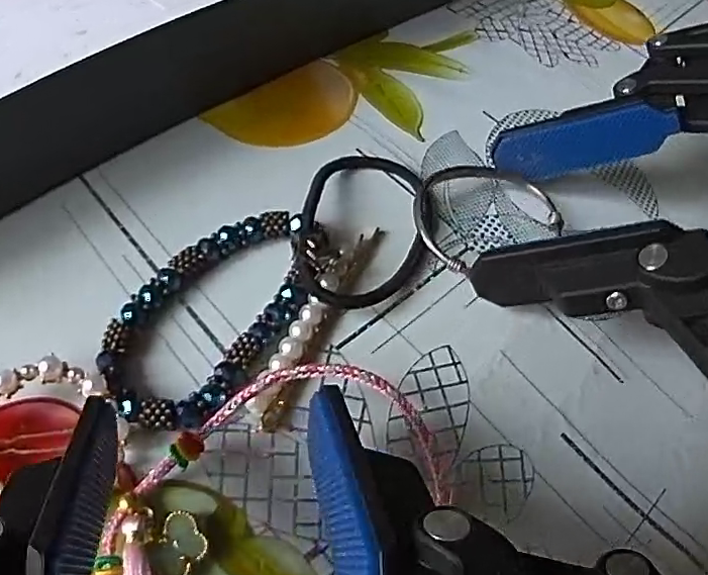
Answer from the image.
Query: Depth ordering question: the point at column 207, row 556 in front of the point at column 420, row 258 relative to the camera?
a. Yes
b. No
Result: a.
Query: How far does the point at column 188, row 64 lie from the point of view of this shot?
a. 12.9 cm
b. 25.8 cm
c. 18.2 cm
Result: c.
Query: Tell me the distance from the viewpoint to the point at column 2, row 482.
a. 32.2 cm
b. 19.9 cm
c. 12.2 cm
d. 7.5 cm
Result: c.
